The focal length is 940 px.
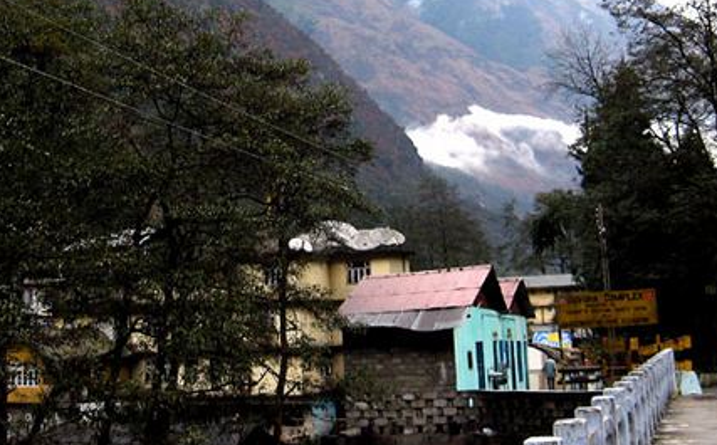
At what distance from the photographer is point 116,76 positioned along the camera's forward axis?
2458cm

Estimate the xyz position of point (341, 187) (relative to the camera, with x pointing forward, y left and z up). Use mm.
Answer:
(28640, 513, 1072)

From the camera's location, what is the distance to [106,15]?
25.7m

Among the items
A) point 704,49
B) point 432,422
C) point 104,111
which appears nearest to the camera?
point 104,111

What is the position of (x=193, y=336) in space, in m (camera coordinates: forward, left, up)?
(21.73, 3.79, -2.63)

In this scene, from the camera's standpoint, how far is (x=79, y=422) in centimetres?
2019

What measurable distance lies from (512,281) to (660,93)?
12.0 m

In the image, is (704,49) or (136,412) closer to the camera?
(136,412)

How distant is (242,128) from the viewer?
25807 mm

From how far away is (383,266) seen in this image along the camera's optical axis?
50305 mm

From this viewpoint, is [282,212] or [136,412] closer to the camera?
[136,412]

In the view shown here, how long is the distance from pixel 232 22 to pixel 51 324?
11.2m

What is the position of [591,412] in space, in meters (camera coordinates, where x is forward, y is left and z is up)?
(9.55, -2.35, -1.91)

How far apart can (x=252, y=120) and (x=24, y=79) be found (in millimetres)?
6527

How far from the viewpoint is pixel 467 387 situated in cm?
3975

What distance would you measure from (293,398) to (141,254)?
43.1 feet

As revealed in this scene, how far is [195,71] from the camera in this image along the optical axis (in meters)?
25.2

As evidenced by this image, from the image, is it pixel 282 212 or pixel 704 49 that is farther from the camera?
pixel 704 49

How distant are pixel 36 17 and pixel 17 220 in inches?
210

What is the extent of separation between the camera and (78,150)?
859 inches

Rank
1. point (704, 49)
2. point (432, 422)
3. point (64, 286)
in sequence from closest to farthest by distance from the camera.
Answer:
point (64, 286) → point (432, 422) → point (704, 49)

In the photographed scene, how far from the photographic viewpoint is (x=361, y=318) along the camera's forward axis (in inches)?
1618

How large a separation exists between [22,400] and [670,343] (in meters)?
27.9
